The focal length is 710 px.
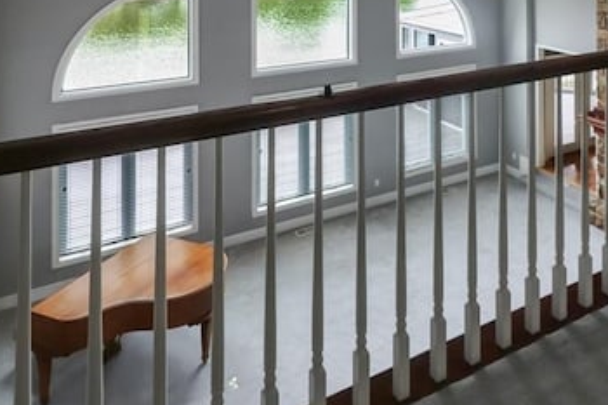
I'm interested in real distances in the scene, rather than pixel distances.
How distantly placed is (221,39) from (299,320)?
3.34 meters

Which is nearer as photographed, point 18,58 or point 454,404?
point 454,404

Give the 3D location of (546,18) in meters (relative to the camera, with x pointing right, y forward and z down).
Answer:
(3.30, 9.16, -2.50)

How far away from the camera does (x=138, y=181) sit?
7885 mm

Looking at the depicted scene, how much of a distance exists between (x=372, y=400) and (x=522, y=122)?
8.50m

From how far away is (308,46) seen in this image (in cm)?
873

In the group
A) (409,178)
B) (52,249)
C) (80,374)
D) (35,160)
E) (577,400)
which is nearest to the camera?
(35,160)

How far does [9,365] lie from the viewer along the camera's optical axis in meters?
6.82

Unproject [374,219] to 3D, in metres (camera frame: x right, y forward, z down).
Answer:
(0.91, 9.02, 0.22)

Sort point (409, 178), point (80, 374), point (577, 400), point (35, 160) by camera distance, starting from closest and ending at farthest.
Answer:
point (35, 160), point (577, 400), point (80, 374), point (409, 178)

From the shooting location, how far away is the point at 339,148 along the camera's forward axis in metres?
9.23

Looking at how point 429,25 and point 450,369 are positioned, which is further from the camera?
point 429,25

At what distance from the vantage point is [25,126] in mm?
7317

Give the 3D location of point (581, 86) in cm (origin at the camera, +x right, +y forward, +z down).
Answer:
(88, 214, -37)

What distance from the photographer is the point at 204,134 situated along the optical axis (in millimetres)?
1458

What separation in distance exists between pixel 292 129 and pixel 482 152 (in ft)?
9.81

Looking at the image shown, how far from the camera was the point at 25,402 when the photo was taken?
1396 mm

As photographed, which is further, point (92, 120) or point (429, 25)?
point (429, 25)

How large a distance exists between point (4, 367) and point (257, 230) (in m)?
3.02

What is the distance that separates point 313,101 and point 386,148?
25.4ft

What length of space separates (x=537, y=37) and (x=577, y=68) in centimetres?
796

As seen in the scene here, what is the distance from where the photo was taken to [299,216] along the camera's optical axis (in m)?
8.96

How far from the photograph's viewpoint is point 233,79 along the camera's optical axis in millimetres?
8209
